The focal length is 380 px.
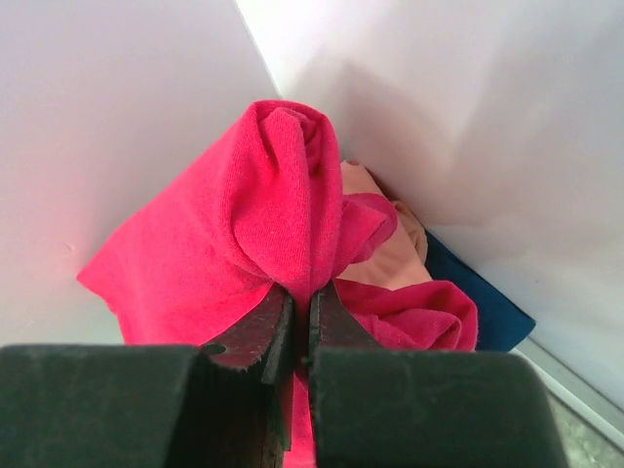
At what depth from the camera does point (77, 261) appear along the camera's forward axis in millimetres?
257

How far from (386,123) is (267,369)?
6.52 inches

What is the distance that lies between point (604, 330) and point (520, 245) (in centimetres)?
7.1

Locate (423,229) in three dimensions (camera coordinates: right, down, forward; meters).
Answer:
(0.081, -0.002, 0.299)

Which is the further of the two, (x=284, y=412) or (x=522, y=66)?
(x=522, y=66)

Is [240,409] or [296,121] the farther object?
[296,121]

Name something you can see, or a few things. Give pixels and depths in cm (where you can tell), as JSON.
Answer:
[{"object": "red t-shirt", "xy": [195, 244]}, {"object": "pink t-shirt", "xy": [390, 253], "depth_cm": 26.8}, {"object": "blue t-shirt", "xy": [478, 302]}]

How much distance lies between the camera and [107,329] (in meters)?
0.331

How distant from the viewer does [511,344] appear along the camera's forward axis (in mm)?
296

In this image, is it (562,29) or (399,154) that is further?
(399,154)

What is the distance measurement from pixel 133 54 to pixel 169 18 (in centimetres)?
2.6

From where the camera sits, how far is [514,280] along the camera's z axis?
25.1 cm

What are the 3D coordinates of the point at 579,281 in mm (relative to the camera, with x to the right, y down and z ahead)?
(128, 24, 186)

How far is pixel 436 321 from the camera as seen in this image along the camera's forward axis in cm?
16.2

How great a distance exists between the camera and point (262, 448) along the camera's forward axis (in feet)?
0.221

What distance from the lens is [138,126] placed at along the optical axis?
0.223 meters

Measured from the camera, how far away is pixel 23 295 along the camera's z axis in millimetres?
240
